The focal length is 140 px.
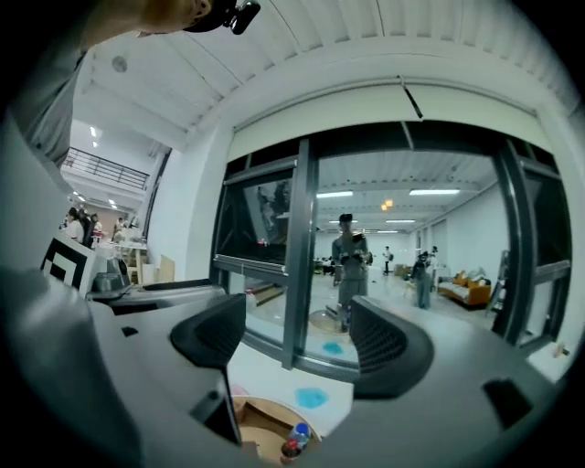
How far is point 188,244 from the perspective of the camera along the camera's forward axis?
983 millimetres

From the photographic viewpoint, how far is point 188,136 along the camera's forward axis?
1.52 meters

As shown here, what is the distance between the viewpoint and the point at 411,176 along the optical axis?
2239 mm

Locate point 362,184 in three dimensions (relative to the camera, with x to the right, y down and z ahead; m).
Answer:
(1.488, -1.095, 2.896)

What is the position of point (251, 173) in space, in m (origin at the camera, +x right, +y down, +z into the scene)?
(-0.395, -0.511, 1.112)

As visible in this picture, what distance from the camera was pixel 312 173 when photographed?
0.93 m

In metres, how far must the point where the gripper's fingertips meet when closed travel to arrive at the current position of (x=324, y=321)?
1.61

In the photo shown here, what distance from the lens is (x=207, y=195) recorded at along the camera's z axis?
1.13 m

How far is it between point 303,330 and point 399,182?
10.864 ft

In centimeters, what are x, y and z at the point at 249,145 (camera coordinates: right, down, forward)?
(-45.1, -82.1, 115.1)

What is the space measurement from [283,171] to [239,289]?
1281 millimetres

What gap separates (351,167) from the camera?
237.8 cm

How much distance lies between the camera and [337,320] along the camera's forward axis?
1328mm

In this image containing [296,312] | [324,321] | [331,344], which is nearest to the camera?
[296,312]

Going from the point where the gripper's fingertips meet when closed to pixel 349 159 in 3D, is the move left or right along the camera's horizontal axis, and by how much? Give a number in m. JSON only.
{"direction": "right", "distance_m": 0.917}

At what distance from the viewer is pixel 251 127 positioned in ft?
3.91

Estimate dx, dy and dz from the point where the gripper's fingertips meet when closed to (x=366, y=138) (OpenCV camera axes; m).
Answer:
(0.556, -0.802, 0.806)

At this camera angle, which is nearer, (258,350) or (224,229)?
(258,350)

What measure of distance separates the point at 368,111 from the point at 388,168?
197.6 centimetres

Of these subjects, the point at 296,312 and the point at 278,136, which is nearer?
the point at 296,312

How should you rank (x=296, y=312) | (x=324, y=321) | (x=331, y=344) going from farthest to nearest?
1. (x=324, y=321)
2. (x=331, y=344)
3. (x=296, y=312)

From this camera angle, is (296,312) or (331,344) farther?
(331,344)

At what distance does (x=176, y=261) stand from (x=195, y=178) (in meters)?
0.82

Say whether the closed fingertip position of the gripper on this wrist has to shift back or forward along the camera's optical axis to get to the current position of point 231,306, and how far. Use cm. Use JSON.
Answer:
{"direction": "back", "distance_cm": 3.4}

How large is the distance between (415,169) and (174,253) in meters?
3.84

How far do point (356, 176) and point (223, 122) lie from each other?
2.53 metres

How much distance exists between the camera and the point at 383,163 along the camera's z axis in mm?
2080
